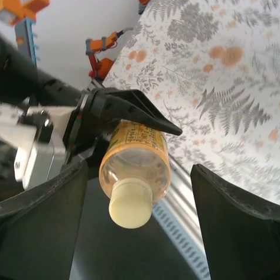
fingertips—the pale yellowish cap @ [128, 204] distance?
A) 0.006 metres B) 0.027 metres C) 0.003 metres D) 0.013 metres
B

